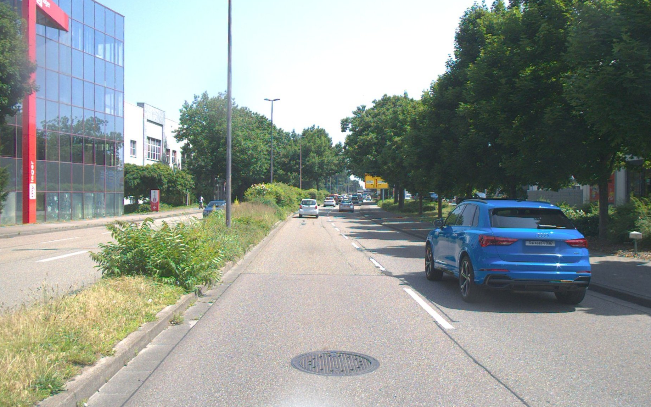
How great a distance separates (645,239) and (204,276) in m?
13.3

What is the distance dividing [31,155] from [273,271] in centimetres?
3268

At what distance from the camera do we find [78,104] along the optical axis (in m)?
48.8

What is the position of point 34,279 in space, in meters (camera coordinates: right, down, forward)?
(-5.67, 1.42, 11.19)

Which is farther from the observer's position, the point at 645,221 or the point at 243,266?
the point at 645,221

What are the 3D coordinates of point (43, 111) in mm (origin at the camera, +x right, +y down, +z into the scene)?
(-21551, -6702, 43696)

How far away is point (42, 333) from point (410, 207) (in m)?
57.0

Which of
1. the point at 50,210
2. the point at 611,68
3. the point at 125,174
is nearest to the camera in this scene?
the point at 611,68

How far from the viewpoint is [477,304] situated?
352 inches

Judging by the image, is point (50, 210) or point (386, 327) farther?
point (50, 210)

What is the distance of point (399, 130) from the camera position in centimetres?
4347

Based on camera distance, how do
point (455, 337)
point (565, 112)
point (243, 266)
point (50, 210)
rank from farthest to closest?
point (50, 210), point (565, 112), point (243, 266), point (455, 337)

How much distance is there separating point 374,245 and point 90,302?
1614 centimetres

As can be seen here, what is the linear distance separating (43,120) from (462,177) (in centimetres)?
3277

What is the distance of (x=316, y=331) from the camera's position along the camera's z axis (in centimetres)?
703

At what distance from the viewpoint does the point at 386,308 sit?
27.8 ft

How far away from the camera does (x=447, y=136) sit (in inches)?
1125

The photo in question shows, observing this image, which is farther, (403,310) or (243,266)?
(243,266)

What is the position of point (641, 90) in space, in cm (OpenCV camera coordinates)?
(604, -206, 1091)

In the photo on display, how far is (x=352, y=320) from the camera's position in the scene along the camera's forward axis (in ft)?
24.9

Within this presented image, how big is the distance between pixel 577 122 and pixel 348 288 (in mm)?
11503

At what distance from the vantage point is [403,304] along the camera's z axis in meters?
8.83

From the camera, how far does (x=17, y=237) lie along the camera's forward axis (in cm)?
2632
